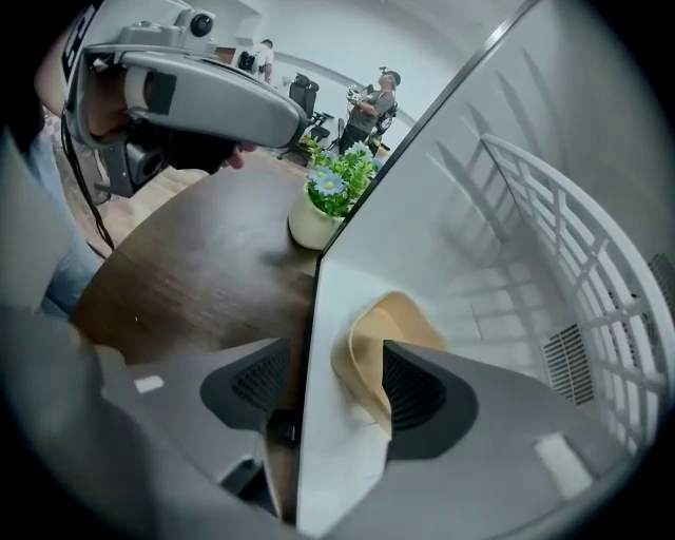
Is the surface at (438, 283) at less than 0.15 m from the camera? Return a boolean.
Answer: false
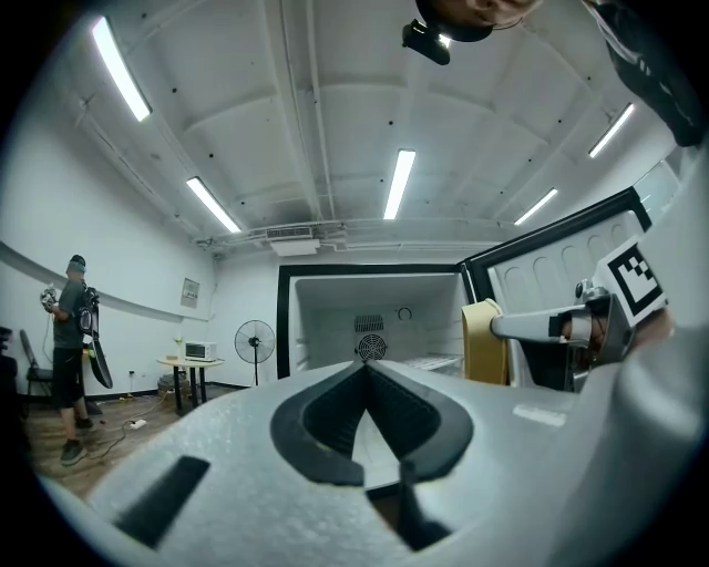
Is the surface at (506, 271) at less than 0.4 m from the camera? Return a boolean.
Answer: true
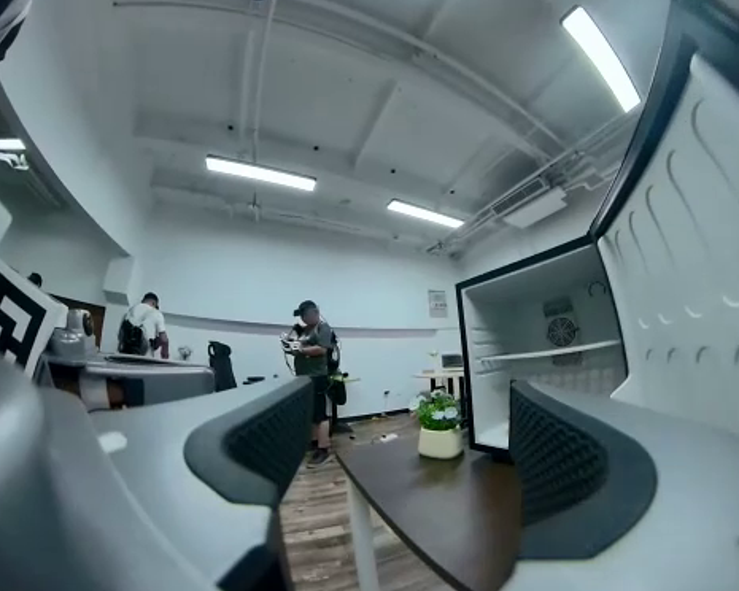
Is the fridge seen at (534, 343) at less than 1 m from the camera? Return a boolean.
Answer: true
